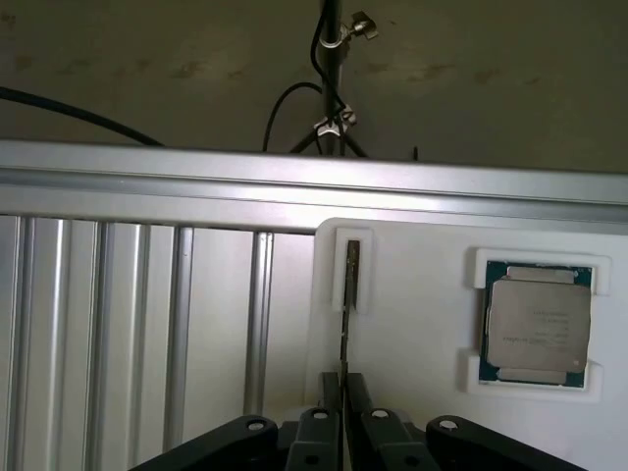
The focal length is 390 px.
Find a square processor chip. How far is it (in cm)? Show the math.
Pixel: (537, 306)
Endpoints: (532, 383), (540, 264)
Span in pixels = √((540 - 532)² + (383 - 264)²) = 119 px
True span ≈ 5.2 cm
Depth = focal length × true span / span in pixels = 390 × 5.2 / 119 = 17.0 cm
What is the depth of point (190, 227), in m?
0.193
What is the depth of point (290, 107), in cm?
105.8
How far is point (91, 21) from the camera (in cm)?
108.9
